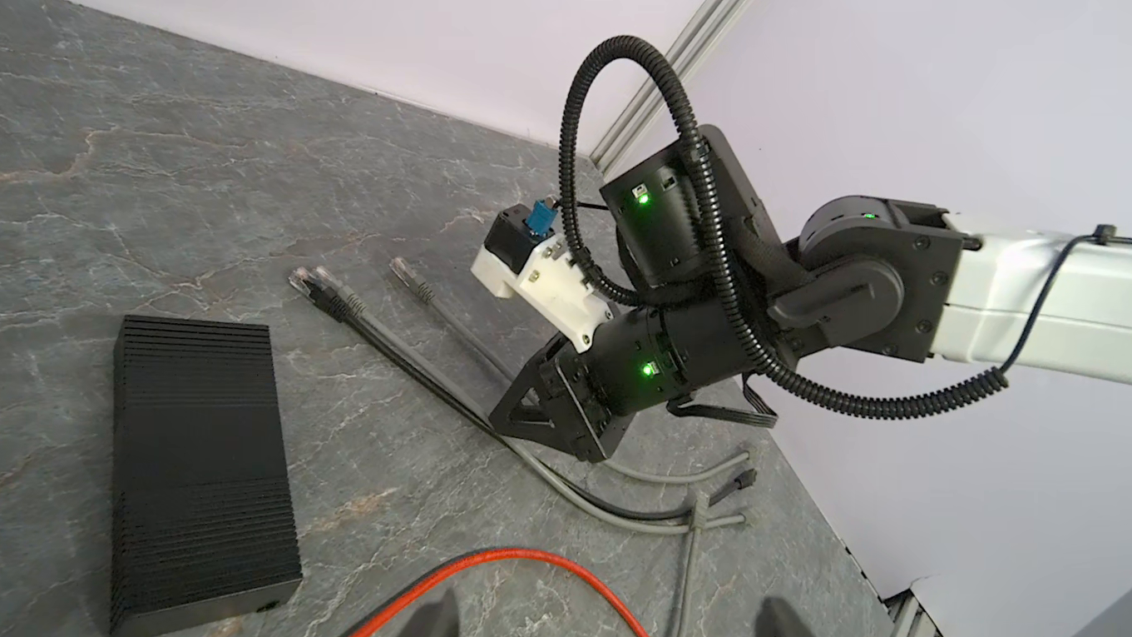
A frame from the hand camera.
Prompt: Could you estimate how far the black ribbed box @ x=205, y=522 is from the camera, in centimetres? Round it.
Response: The camera is 25 cm from the black ribbed box @ x=205, y=522.

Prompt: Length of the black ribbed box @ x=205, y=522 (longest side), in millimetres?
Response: It measures roughly 141 mm.

